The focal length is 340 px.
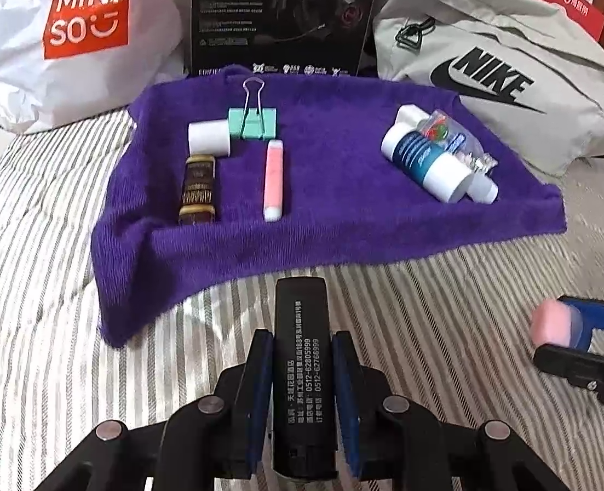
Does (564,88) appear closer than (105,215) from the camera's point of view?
No

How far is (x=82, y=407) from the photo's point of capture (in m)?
0.127

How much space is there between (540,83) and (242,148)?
1.120ft

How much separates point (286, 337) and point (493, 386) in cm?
13.3

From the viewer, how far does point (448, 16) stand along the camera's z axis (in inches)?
12.58

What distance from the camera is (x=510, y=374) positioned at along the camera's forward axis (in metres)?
0.164

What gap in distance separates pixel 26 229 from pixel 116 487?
233 millimetres

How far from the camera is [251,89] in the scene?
0.985 ft

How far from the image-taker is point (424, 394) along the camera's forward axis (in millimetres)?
154

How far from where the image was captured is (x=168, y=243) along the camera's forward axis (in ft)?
0.515

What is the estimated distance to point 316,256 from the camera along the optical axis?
19.2 cm

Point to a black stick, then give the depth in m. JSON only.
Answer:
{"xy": [303, 378], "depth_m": 0.106}

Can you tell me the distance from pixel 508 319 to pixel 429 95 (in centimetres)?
27.2

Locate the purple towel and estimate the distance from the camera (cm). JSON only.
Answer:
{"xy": [361, 215], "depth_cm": 18.2}

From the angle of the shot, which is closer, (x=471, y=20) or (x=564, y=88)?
(x=564, y=88)

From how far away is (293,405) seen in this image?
0.101 m

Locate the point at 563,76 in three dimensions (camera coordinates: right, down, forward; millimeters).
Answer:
(304, -200, 267)

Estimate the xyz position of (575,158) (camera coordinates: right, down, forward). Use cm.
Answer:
(34.7, -11.4, 31.3)

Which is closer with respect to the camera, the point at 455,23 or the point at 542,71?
the point at 542,71
